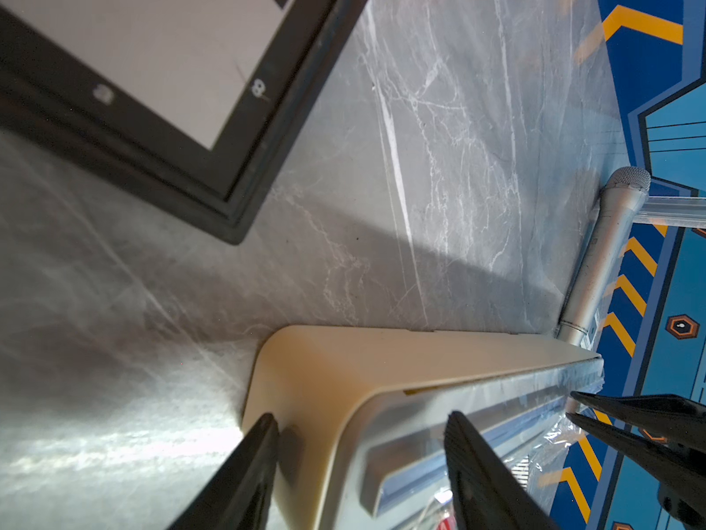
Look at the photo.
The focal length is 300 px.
Q: From the camera, how far is the slim grey rod near (602, 257)? (in centimeters) Return JSON.
A: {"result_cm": 36.7}
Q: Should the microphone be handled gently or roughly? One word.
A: Gently
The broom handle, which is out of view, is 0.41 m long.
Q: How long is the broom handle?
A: The broom handle is 0.41 m long.
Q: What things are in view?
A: Microphone, cream-coloured bin, black-framed object, marbled grey surface, black gripper fingers
Q: What is the distance between the camera and the surface at (651, 110)? (in centimeters) Return JSON.
A: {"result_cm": 41.5}
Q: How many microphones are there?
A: One microphone
Q: Please identify which of the surface at (627, 207) and the surface at (655, 406) is nearest the camera. Return JSON.
A: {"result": "surface at (655, 406)"}
